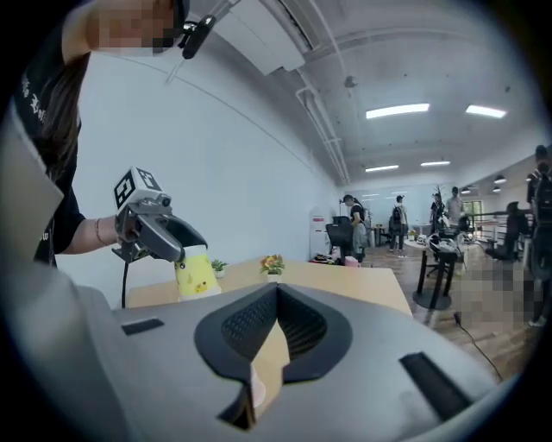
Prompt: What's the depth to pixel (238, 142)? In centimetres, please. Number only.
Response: 109.8

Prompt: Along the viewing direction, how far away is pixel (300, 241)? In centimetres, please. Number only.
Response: 203.9

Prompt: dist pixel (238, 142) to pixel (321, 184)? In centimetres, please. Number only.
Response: 280.1

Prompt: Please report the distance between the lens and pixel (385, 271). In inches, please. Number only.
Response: 23.3

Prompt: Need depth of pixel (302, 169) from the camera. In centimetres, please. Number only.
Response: 231.0

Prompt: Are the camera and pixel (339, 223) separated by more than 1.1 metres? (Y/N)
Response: Y

